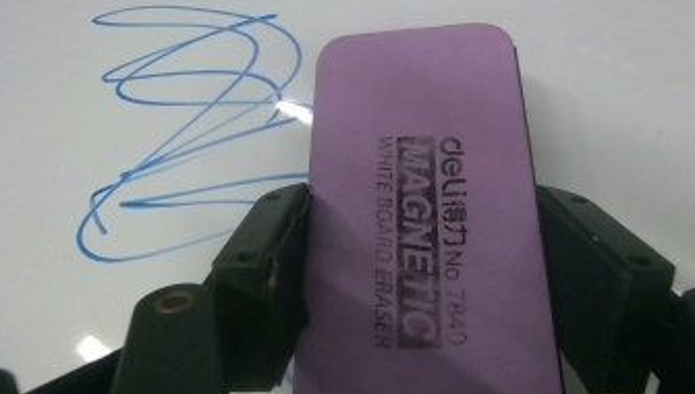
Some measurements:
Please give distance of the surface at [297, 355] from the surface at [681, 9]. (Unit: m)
0.15
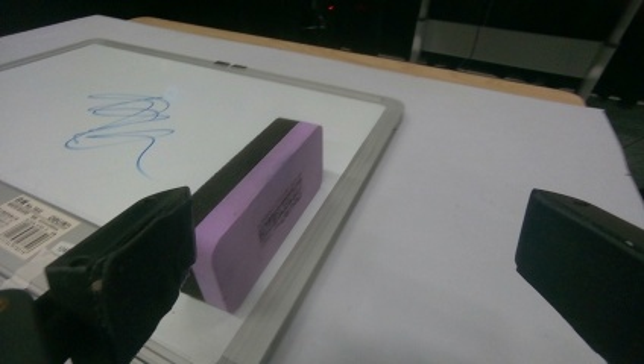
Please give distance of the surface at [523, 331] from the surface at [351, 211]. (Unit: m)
0.11
